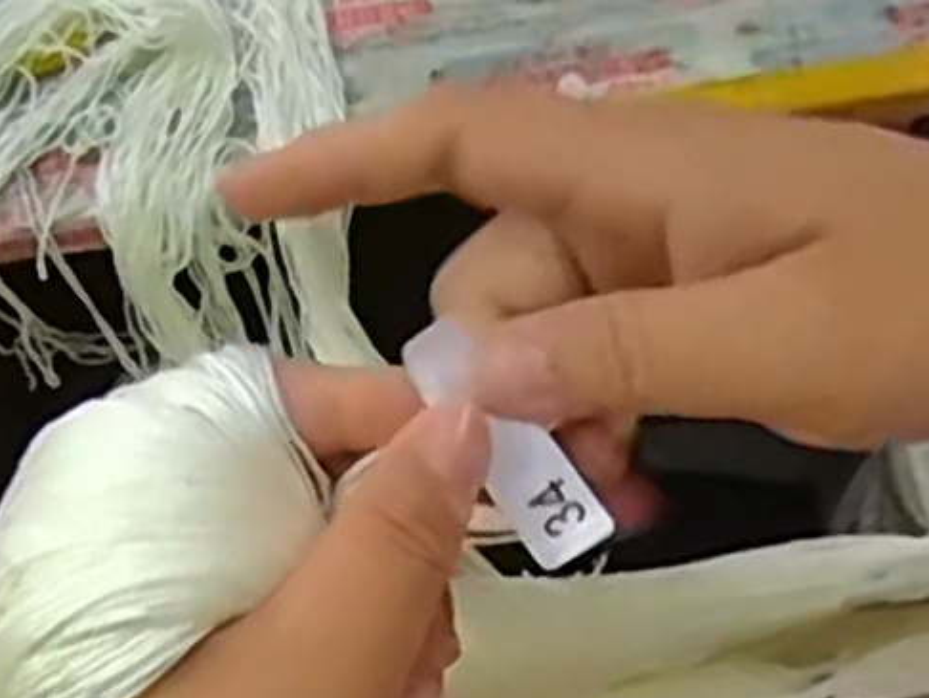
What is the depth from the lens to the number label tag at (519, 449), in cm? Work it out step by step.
Edges: (423, 328), (584, 554)
True span across the view ≈ 5.0 cm
Span in the image = √((584 − 423)² + (554 − 328)²) = 277 px
Focal length ≈ 1290 px
Depth = focal length × true span ÷ span in the image = 1290 × 5.0 ÷ 277 = 23.3 cm
